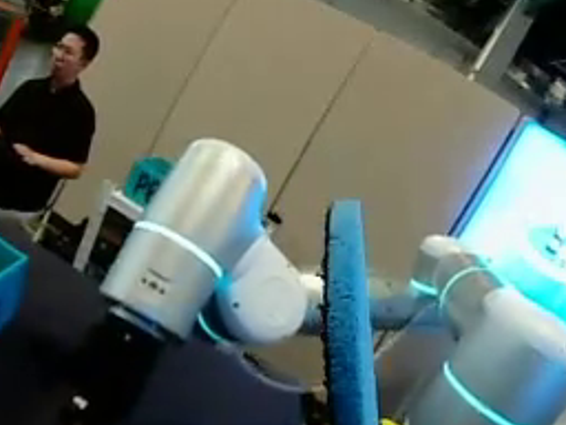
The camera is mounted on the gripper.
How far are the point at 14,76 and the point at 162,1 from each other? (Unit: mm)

The distance separating the point at 14,76 and the point at 162,1 is roughly 2658 millimeters.

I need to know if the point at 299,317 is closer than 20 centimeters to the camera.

No

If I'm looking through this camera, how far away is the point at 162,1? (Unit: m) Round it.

From where the picture was taken, the point at 162,1 is about 2.34 meters away.

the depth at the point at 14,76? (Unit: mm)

From the viewpoint of this photo, the point at 14,76 is 4014 millimeters away.

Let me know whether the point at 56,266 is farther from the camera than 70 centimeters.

Yes

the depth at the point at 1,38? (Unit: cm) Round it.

Measured from the camera, the point at 1,38 is 301 centimeters away.

